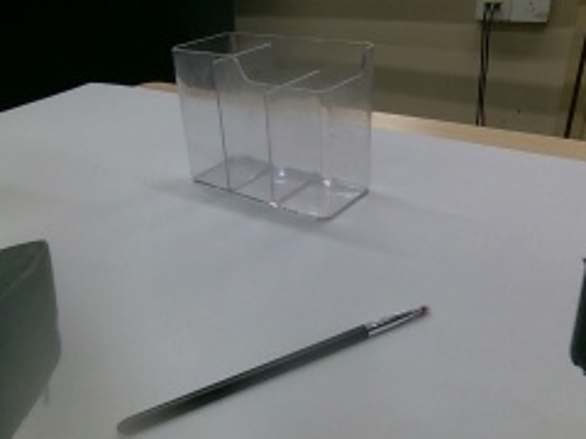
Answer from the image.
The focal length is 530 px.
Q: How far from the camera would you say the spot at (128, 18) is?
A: 51.6 inches.
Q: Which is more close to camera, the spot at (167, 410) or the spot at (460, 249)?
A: Closer: the spot at (167, 410)
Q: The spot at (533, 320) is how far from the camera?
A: It's 9.8 inches away.
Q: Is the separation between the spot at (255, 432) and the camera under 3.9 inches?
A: No
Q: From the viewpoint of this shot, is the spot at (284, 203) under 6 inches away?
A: No
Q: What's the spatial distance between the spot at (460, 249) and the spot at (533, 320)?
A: About 2.5 inches apart.
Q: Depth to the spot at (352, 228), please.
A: Estimated at 13.1 inches.
